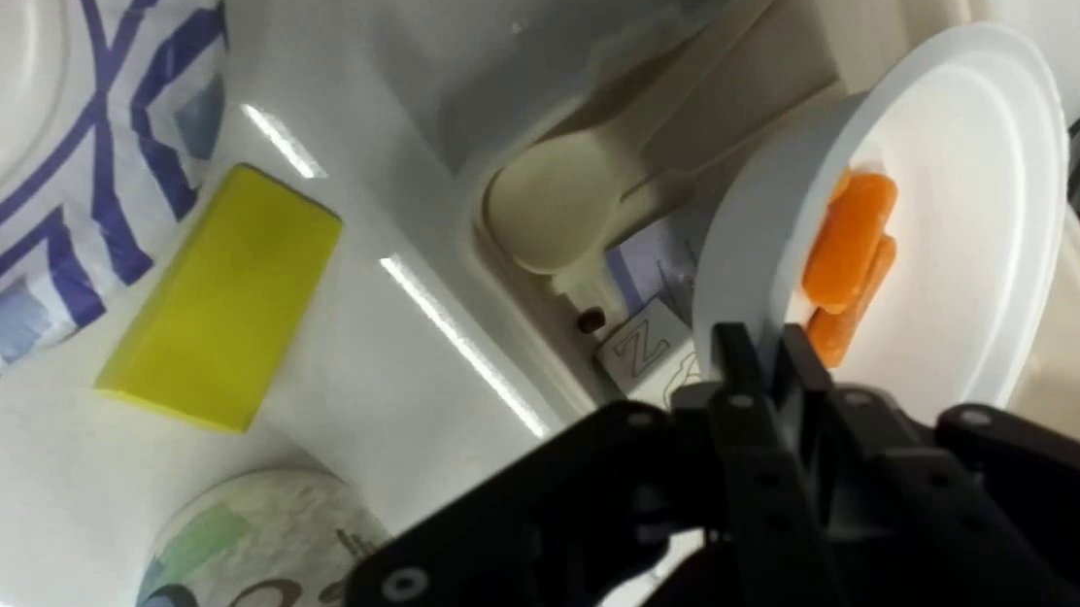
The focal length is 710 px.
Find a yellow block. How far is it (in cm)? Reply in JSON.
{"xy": [223, 299], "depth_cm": 17.0}
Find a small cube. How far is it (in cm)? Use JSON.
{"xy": [641, 351], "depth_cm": 24.2}
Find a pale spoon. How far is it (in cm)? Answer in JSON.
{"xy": [553, 200], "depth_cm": 21.6}
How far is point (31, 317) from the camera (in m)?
0.132
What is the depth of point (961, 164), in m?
0.243
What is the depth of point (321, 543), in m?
0.163
